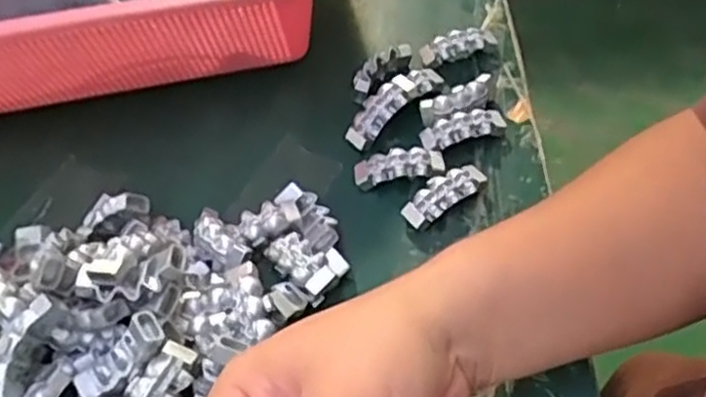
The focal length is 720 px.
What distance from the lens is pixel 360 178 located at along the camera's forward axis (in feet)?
1.28

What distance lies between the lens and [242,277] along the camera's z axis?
0.34 meters

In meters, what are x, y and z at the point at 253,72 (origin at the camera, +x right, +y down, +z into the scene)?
(-0.061, -0.079, 0.463)

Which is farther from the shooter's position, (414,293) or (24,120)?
(24,120)

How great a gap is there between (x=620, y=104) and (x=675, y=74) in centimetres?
20.0

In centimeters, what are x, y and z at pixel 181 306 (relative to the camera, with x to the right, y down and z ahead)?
(-7.9, 5.1, 35.0)

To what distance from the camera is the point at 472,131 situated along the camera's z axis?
0.40 meters

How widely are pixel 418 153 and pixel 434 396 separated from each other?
174 millimetres

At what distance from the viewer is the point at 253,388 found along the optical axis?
24.2 cm

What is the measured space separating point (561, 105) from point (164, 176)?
41.83 inches

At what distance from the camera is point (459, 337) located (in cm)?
25.7

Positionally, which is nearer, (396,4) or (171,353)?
(171,353)

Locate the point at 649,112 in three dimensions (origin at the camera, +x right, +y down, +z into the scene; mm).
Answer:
(599, -174, 1385)

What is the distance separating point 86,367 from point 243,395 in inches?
4.88

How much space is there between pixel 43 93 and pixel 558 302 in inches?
13.06

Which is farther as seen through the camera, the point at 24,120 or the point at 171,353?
the point at 24,120

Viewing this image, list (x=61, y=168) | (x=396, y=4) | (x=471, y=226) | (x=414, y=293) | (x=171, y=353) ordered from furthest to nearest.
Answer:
1. (x=396, y=4)
2. (x=61, y=168)
3. (x=471, y=226)
4. (x=171, y=353)
5. (x=414, y=293)

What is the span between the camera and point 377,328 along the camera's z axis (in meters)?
0.24

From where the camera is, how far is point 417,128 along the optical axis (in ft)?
1.35

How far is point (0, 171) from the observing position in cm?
44.8

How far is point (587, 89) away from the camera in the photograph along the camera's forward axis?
1.39 metres

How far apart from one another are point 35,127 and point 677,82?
52.86 inches

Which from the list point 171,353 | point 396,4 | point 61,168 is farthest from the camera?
point 396,4
